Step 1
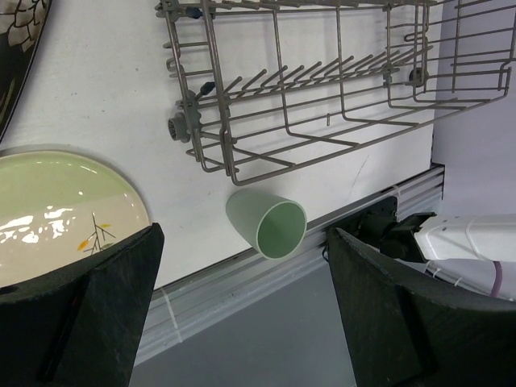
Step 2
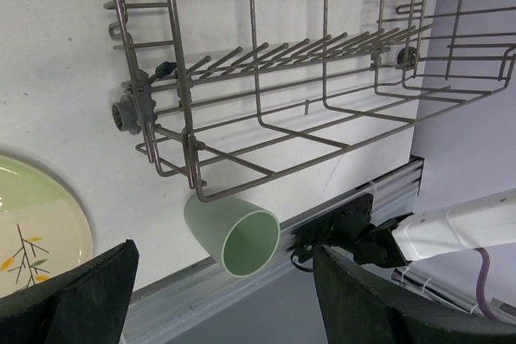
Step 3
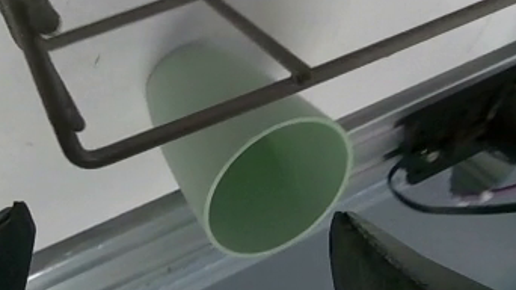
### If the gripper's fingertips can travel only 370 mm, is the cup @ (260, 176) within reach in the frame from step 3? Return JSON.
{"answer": true}

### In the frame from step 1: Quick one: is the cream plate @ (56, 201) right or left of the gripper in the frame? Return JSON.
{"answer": "left"}

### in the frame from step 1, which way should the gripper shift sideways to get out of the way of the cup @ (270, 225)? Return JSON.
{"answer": "left"}

